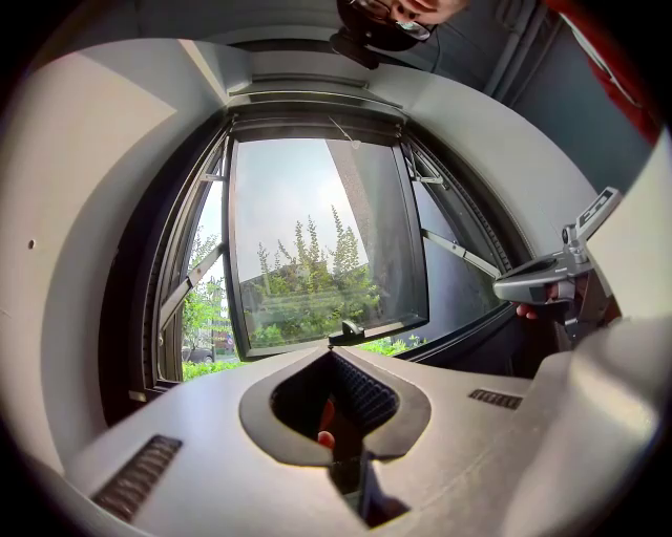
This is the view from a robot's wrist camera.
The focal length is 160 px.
<question>Give the depth of the spot at pixel <411, 272> relative to the camera.</question>
<answer>60.4 cm</answer>
<question>how far away is the spot at pixel <479, 265> from the spot at pixel <369, 130></question>
<answer>62.5 cm</answer>
<question>Estimate the distance from the camera to the spot at pixel <293, 299>.</question>
<answer>49.6 cm</answer>
<question>What's the distance from my viewpoint to the spot at pixel <285, 176>?</question>
<answer>48.4 cm</answer>
<question>Camera-to-spot at pixel <369, 130> range?</question>
<answer>50.4 cm</answer>
<question>Where along the depth axis is the spot at pixel <444, 184>, counting from the camera?</question>
<answer>41.7 cm</answer>
<question>Give the depth of the spot at pixel <479, 265> relative to the camera.</question>
<answer>35.4 cm</answer>
